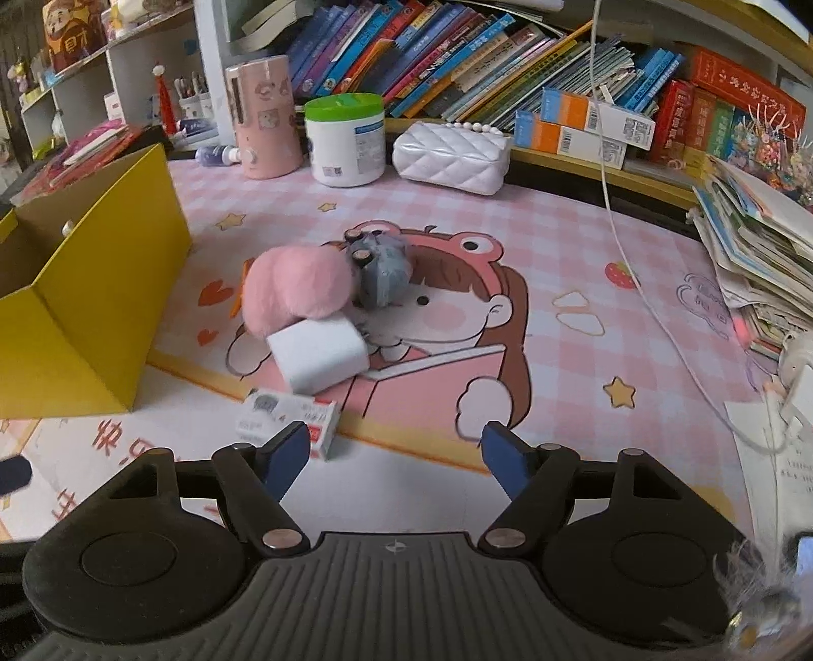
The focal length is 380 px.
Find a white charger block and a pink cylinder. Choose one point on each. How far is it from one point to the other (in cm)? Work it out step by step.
White charger block: at (320, 359), depth ≈ 21.3 cm
Pink cylinder: at (264, 122), depth ≈ 39.5 cm
Difference in the image plane ≈ 30.0 cm
Depth difference = 39.5 − 21.3 = 18.2 cm
Distance = √(difference in the image plane² + depth difference²) = √(30.0² + 18.2²) = 35.1 cm
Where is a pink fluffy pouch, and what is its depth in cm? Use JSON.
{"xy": [298, 288], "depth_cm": 21.9}
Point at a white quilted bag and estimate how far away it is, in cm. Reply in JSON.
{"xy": [452, 155], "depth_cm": 35.9}
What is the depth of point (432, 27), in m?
0.378
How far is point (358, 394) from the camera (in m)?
0.226
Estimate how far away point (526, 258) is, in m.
0.316
